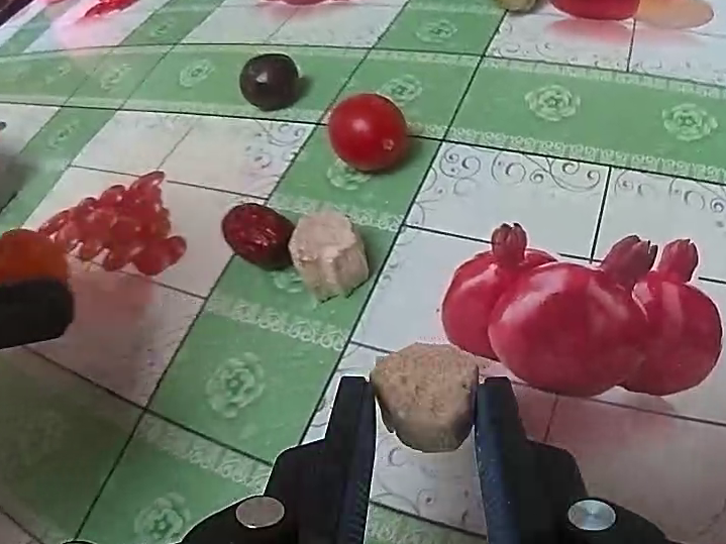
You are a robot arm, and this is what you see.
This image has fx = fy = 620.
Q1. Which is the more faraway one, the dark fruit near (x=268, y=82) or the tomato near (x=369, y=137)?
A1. I think the dark fruit.

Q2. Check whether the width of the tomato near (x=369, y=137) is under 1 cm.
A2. No

